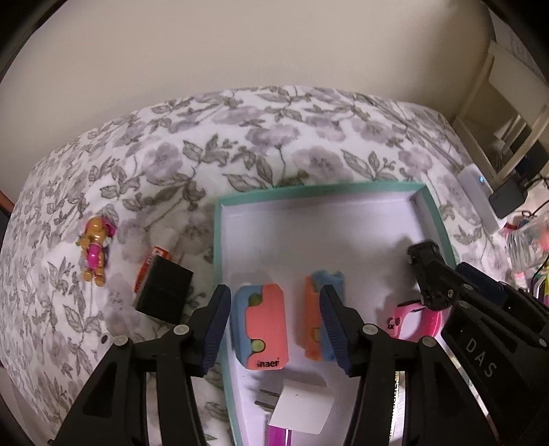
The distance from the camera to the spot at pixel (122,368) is 5 centimetres.
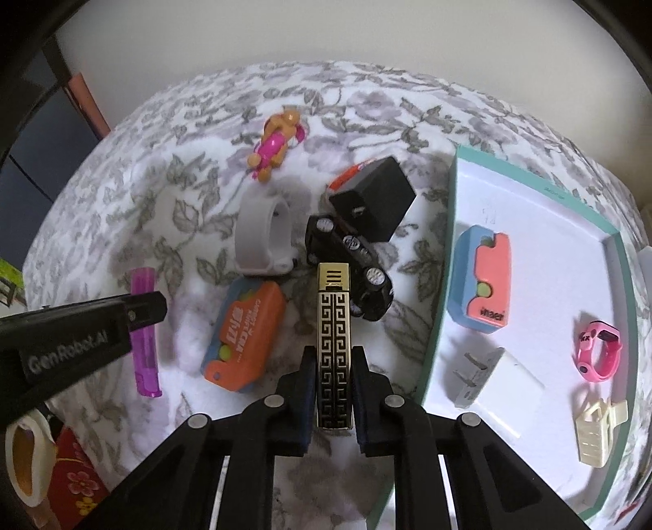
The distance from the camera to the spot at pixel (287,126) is 19 centimetres.
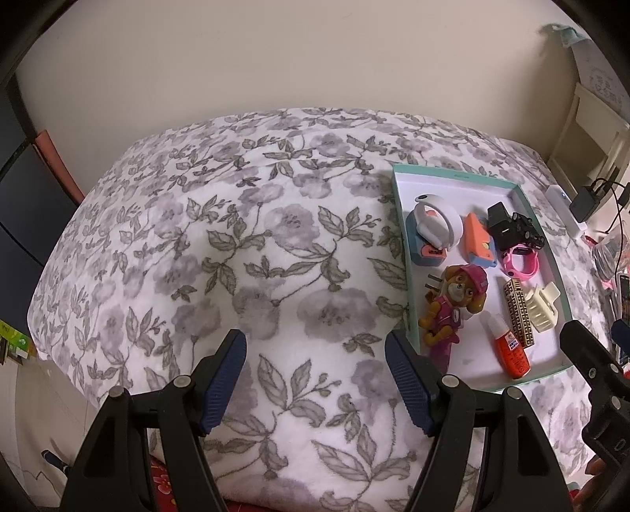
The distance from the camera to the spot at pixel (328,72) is 41 centimetres.
